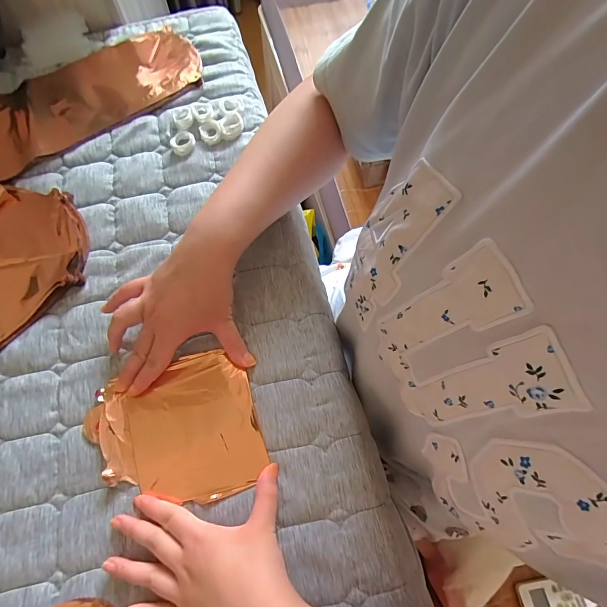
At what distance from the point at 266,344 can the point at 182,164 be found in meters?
0.254

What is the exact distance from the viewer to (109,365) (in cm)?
35.7

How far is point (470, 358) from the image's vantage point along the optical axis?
23.3 centimetres

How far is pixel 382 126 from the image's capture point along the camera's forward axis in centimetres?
34.7

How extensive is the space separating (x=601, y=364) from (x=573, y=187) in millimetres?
85

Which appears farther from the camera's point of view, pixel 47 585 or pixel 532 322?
pixel 47 585

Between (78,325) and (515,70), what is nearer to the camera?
(515,70)

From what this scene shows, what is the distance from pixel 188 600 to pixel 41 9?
2.271ft

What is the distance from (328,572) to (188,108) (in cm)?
54.3

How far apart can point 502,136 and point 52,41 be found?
1.928 ft

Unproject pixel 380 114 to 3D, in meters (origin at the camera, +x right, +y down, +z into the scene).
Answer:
(0.066, -0.165, 0.332)

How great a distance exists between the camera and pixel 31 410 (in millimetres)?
335

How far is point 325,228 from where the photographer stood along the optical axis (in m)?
1.014

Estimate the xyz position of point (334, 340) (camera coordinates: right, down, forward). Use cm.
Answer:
(3.2, 4.3, 38.1)

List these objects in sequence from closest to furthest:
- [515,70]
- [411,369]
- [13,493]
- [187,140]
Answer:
[515,70] → [411,369] → [13,493] → [187,140]

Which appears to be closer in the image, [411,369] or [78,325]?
[411,369]

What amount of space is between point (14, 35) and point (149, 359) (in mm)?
504

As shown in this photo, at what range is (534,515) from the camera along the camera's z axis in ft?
0.689

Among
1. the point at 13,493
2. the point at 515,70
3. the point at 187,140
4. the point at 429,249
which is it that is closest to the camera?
the point at 515,70

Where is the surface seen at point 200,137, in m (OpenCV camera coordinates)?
(-0.133, -0.209, 0.462)

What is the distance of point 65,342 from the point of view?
0.363m

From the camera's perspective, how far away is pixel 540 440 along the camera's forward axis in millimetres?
204

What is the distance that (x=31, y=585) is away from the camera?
0.282m
